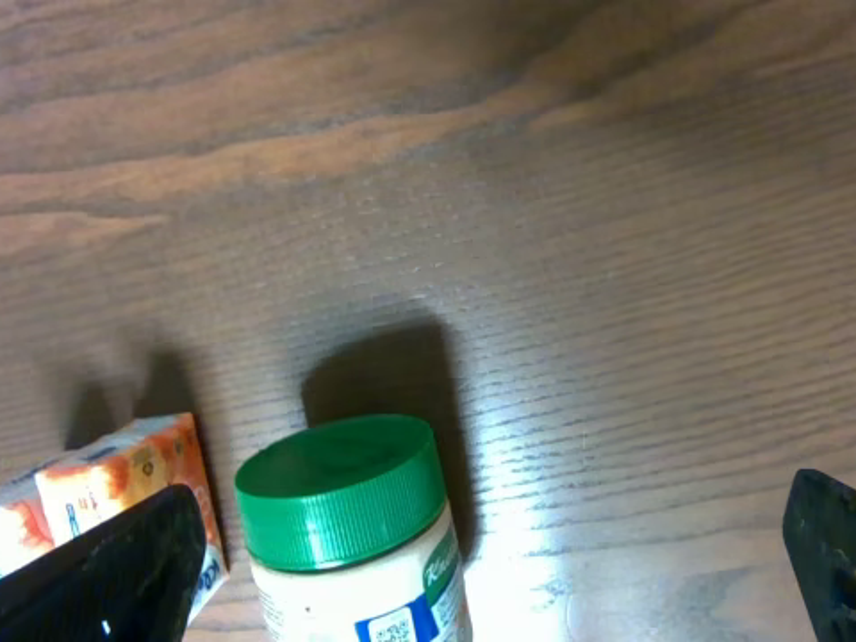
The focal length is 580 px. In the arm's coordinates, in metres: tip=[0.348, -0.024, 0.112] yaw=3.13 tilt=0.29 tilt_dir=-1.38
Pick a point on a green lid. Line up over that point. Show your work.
Green lid: at (341, 493)
Spot straight below the gripper: (503, 366)
Gap right in the picture: about -0.043 m
Gap up in the picture: about -0.023 m
Picture right, in the arm's axes = (cos(yaw), sin(yaw)) = (cos(3.13), sin(3.13)) = (-1.000, 0.012)
Picture up, in the arm's axes = (-sin(yaw), cos(yaw)) = (-0.012, -1.000)
Move = gap right * picture right + gap up * picture up = -0.043 * (-1.000, 0.012) + (-0.023) * (-0.012, -1.000) = (0.043, 0.022) m
New position = tip + move = (0.348, -0.024) + (0.043, 0.022) = (0.391, -0.002) m
Length of the move = sqrt(0.043^2 + 0.022^2) = 0.048 m
Lined up before the move (within 0.02 m)? 0.048 >= 0.02, so no
